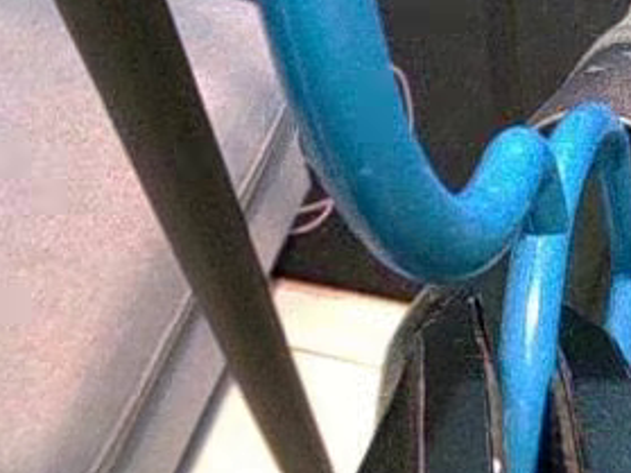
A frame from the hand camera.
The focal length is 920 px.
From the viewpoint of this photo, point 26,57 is 30 in away.
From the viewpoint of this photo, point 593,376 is 3 in away.
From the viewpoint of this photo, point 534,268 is 3 in away.
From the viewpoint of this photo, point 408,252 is 3 in away.
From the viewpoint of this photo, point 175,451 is 29 in away.
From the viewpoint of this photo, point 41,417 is 22 in away.
